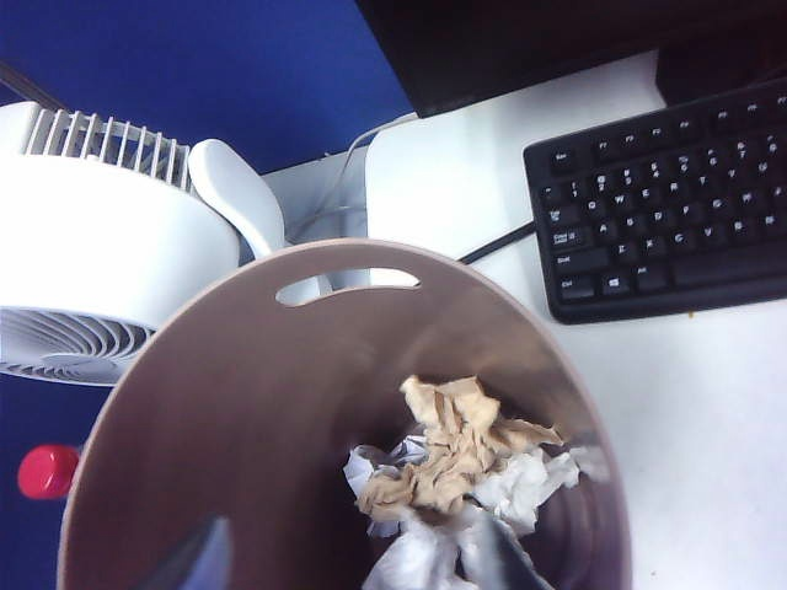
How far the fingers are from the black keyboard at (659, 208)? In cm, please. 36.7 centimeters.
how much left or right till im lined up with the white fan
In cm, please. Left: 16.1 centimeters.
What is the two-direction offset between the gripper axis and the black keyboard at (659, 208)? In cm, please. Right: 18.6 centimeters, down: 5.7 centimeters.
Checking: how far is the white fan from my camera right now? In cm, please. 33.7 centimeters.
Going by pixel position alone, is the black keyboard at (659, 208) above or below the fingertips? Above.
